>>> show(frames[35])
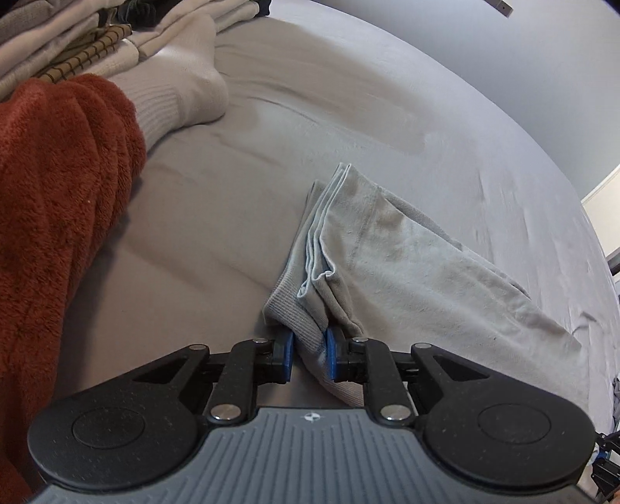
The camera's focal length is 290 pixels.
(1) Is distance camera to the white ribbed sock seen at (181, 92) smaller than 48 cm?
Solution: yes
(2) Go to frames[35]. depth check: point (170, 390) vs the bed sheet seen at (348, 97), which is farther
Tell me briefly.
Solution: It's the bed sheet seen at (348, 97).
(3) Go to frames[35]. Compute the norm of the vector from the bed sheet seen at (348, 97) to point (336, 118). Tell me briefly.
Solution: Just about 8.6 cm.
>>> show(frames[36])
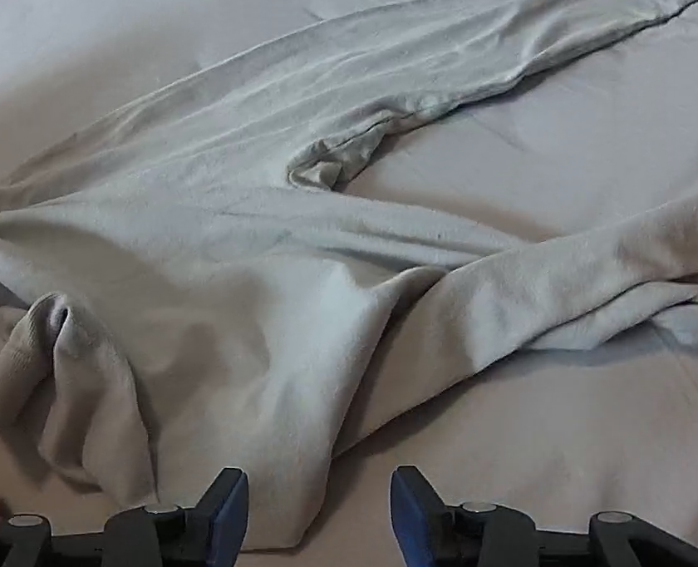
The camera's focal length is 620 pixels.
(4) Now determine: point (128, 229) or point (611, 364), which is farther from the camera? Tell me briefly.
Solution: Point (128, 229) is more distant.
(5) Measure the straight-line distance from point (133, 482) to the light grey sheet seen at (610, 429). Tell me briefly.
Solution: I'd say 18.7 cm.
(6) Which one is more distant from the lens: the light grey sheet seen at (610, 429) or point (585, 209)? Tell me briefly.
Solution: It's point (585, 209).
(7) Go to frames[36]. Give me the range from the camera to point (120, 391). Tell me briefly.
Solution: Roughly 23.6 cm.
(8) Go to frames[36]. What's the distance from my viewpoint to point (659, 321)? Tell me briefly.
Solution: Estimated at 23.2 cm.
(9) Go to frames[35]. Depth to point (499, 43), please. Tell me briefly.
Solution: It's 113.0 cm away.
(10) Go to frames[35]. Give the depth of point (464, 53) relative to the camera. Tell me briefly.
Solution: It's 128.6 cm away.
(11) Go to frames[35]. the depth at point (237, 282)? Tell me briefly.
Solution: The camera is 21.2 cm from point (237, 282).
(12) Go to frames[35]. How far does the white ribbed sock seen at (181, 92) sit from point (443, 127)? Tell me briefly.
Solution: About 49.8 cm apart.
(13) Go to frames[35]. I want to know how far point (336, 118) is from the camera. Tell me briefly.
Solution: Estimated at 37.4 cm.
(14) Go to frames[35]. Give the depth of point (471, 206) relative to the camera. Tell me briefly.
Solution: About 39.7 cm from the camera.
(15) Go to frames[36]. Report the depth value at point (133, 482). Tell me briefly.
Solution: 22.5 cm, roughly.
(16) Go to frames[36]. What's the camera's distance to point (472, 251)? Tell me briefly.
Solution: I'd say 26.8 cm.
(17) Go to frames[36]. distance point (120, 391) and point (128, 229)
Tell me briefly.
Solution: 12.6 cm
